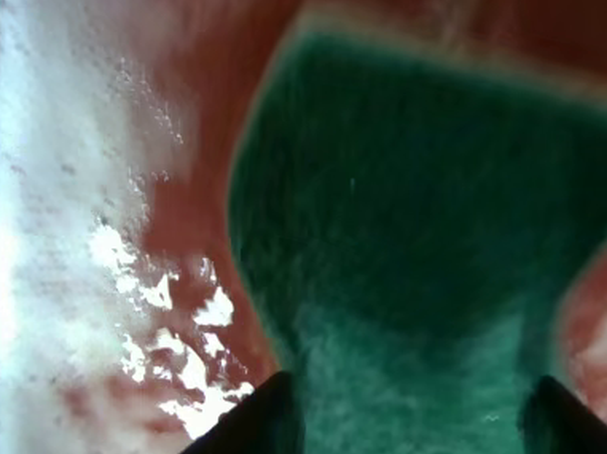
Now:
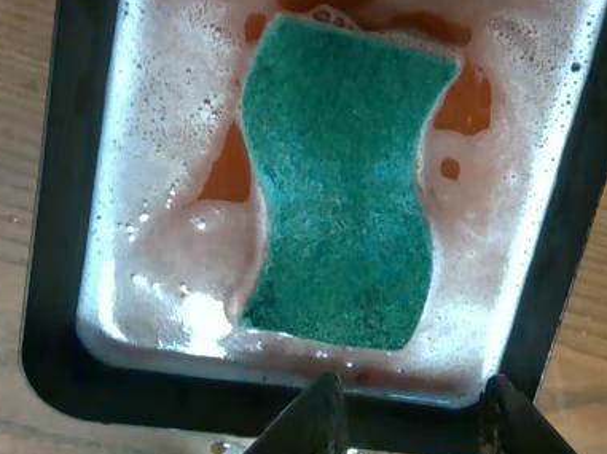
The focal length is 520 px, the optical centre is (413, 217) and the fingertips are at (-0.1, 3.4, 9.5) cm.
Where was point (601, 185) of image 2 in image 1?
out of view
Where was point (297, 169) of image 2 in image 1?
[337, 332]
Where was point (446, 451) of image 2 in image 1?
out of view
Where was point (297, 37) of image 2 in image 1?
[341, 75]
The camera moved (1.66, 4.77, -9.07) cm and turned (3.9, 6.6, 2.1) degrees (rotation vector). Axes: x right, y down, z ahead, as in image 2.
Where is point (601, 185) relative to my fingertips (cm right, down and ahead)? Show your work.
In image 1: out of view, so can't triangulate
Estimated depth ≈ 19.7 cm
Right of the camera = (x - centre x) × depth / focal length = (601 - 413) × 19.7 / 520 = 7.1 cm
Down from the camera = (y - centre y) × depth / focal length = (185 - 217) × 19.7 / 520 = -1.2 cm
Offset = (right, down, depth) - fingertips = (7.1, -1.2, 19.7) - (-0.1, 3.4, 9.5) = (7.2, -4.6, 10.2) cm
Between the fingers? no
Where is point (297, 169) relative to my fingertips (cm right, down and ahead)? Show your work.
In image 1: (337, 332)
Lens distortion: small
Corrected for the turn = (337, 332) rotated by (-3.9, -6.6, -2.1) degrees = (278, 377)
Disparity in y = 377 - 169 = 208 px
Pixels from centre = 377 - 217 = 160 px
Depth = (focal length × move down - pixels from centre × move ahead) / disparity = (520 × 4.77 - 160 × (-9.07)) / 208 = (2480.4 - (-1451.2)) / 208 = 3931.6 / 208 = 18.9 cm
Right of the camera = (x - centre x) × depth / focal length = (297 - 413) × 18.9 / 520 = -4.2 cm
Down from the camera = (y - centre y) × depth / focal length = (169 - 217) × 18.9 / 520 = -1.7 cm
Offset = (right, down, depth) - fingertips = (-4.2, -1.7, 18.9) - (-0.1, 3.4, 9.5) = (-4.1, -5.1, 9.4) cm
Between the fingers? no
